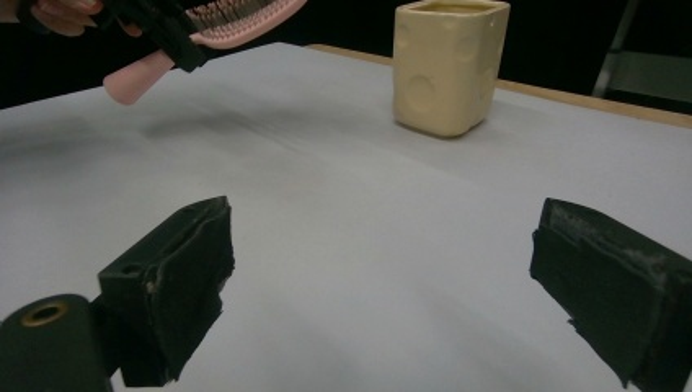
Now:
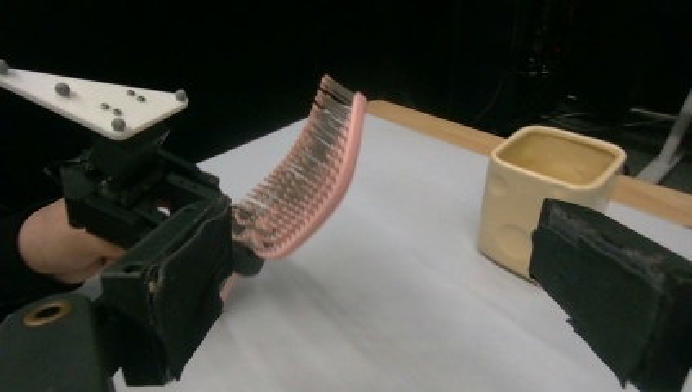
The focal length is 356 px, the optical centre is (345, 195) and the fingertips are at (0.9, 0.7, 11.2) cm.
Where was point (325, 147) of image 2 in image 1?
out of view
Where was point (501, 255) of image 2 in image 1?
[411, 114]
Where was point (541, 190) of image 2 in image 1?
[435, 27]
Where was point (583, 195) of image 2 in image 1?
[471, 20]
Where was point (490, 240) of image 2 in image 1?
[401, 101]
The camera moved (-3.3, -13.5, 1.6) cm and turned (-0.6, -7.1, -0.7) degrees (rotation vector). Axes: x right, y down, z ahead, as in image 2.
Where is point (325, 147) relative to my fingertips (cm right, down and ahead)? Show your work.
Same point in image 1: out of view, so can't triangulate
Depth by eye ≈ 19.5 cm
Right of the camera = (x - centre x) × depth / focal length = (325 - 345) × 19.5 / 356 = -1.1 cm
Down from the camera = (y - centre y) × depth / focal length = (147 - 195) × 19.5 / 356 = -2.6 cm
Offset = (right, down, depth) - fingertips = (-1.1, -2.6, 19.5) - (0.9, 0.7, 11.2) = (-2.0, -3.3, 8.3) cm
Would the fingertips close on that exact spot? no
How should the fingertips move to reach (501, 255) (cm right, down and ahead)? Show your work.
Same point in image 1: (411, 114)
Lens distortion: small
Corrected for the turn = (411, 114) rotated by (0.6, 7.1, 0.7) degrees = (459, 109)
Parallax in y = 109 - 255 = -146 px
Pixels from centre = 109 - 195 = -86 px
Depth = (focal length × move down - pixels from centre × move ahead) / parallax = (356 × (-13.5) - (-86) × 1.6) / (-146) = (-4806 - (-137.6)) / (-146) = -4668.4 / (-146) = 32.0 cm
Right of the camera = (x - centre x) × depth / focal length = (501 - 345) × 32.0 / 356 = 14.0 cm
Down from the camera = (y - centre y) × depth / focal length = (255 - 195) × 32.0 / 356 = 5.4 cm
Offset = (right, down, depth) - fingertips = (14.0, 5.4, 32.0) - (0.9, 0.7, 11.2) = (13.1, 4.7, 20.8) cm
Would the fingertips close on that exact spot? no
